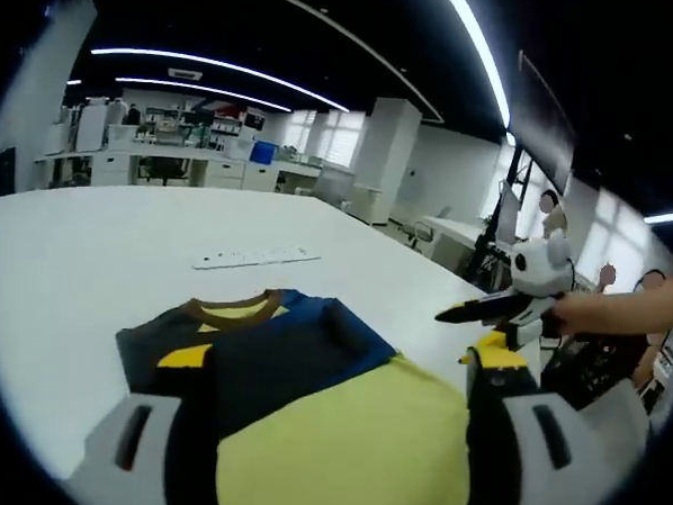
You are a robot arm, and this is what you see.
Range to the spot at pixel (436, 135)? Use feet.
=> Approximately 15.0 ft.
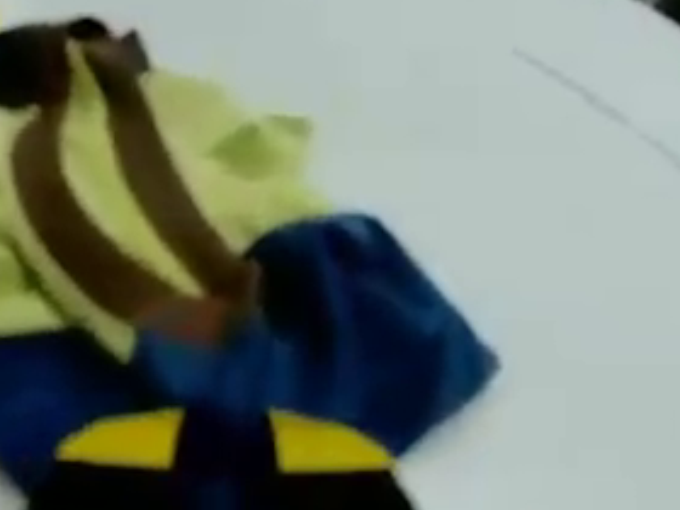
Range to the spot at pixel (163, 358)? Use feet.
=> Approximately 0.4 ft.
